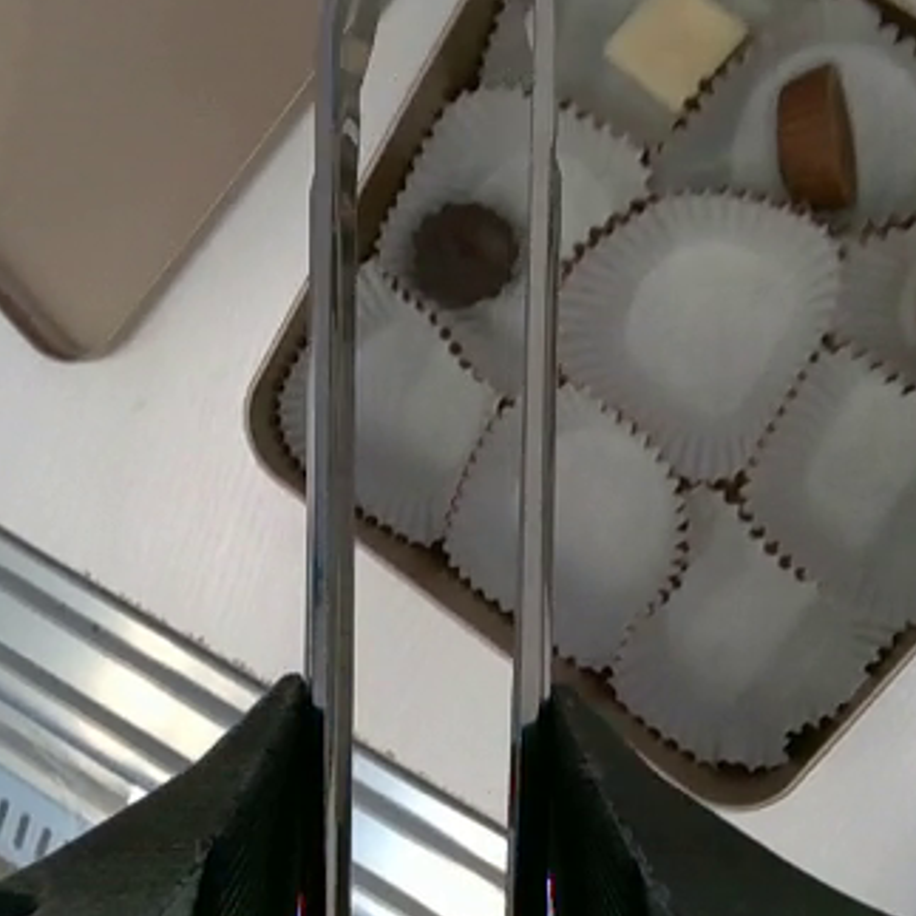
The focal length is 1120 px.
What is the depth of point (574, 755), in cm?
11.3
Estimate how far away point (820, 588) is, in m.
0.297
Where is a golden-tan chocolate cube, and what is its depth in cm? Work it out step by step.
Location: (679, 35)
Endpoints: (639, 81), (710, 0)
Size in pixels = √((710 - 639)² + (81 - 0)²) = 108 px
Actual size ≈ 2.6 cm
Depth = focal length × actual size / size in pixels = 1120 × 2.6 / 108 = 27.0 cm
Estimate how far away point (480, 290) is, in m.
0.320
